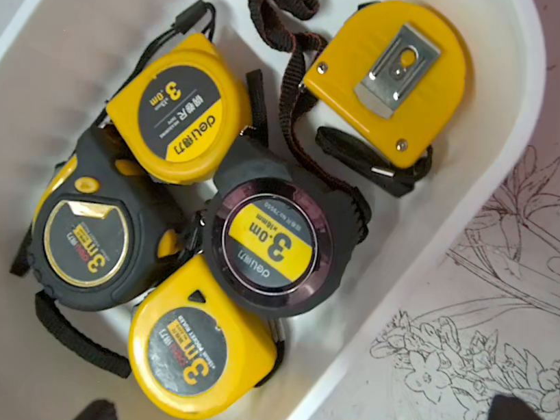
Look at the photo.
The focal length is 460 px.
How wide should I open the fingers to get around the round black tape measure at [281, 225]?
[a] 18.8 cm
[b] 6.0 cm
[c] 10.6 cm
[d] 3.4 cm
b
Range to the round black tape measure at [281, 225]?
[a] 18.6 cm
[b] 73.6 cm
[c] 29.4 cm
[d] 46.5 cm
a
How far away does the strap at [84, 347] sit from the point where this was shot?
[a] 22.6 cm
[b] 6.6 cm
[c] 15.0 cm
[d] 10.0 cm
a
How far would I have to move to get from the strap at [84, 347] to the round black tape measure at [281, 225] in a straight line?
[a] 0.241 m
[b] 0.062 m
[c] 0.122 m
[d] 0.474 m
c
